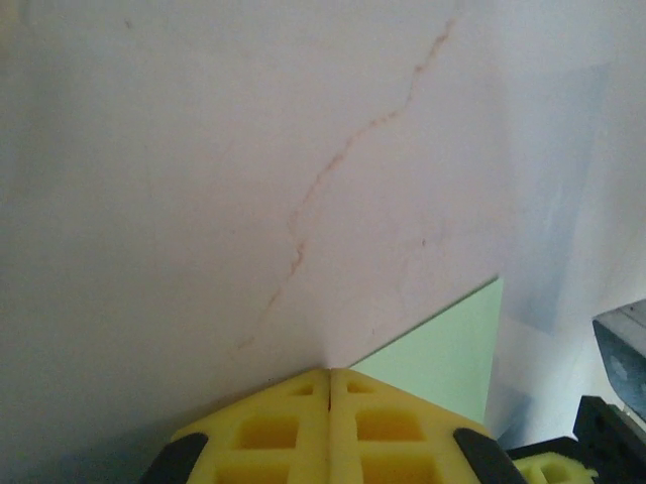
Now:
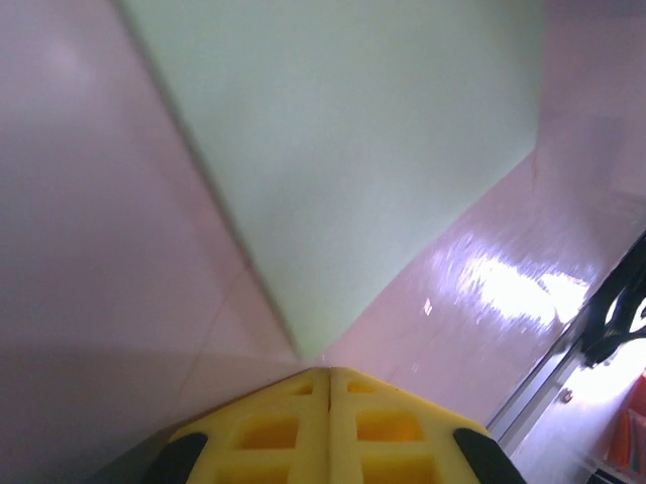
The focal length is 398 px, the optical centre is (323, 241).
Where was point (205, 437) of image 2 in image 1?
on the gripper
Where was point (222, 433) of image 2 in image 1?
on the gripper
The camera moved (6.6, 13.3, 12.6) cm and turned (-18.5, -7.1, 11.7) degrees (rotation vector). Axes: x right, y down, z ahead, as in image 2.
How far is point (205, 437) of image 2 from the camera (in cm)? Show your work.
In image 1: it moves with the camera, so can't triangulate
Depth by eye ≈ 6.3 cm
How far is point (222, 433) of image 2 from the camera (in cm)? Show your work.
In image 1: it moves with the camera, so can't triangulate
Depth by eye ≈ 6.4 cm
